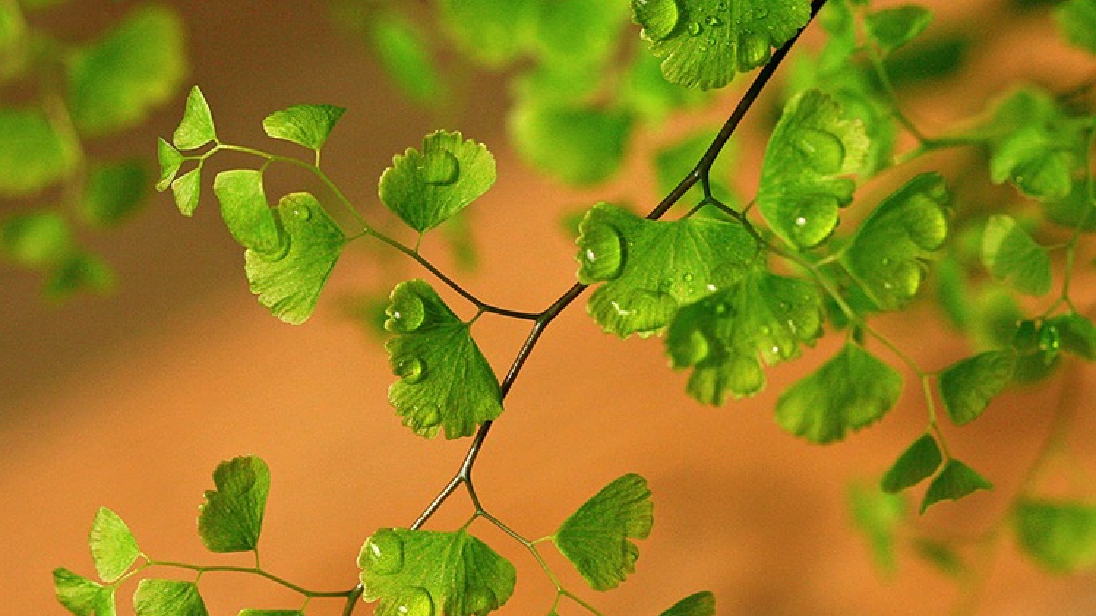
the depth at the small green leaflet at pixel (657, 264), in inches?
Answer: 4.4 in
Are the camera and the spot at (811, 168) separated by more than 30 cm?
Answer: no
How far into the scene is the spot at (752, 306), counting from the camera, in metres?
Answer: 0.117 m
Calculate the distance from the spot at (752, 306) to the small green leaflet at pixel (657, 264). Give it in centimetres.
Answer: 0.8 cm
